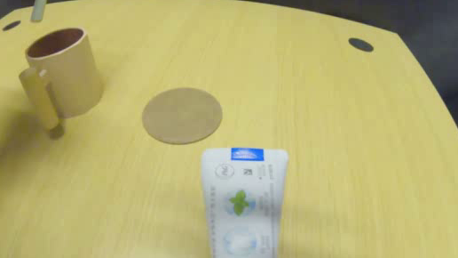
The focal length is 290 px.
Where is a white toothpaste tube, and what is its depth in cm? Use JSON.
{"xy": [243, 226], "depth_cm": 11.9}
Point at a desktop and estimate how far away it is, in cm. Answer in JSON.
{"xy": [80, 217], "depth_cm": 23.2}
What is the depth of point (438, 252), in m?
0.246
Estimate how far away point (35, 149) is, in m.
0.268
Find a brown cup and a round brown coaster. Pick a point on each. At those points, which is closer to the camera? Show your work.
Brown cup: pixel (65, 70), depth ≈ 24.7 cm
Round brown coaster: pixel (182, 115), depth ≈ 32.0 cm
Comparison: 24.7 < 32.0
Closer: brown cup
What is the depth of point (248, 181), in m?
0.120
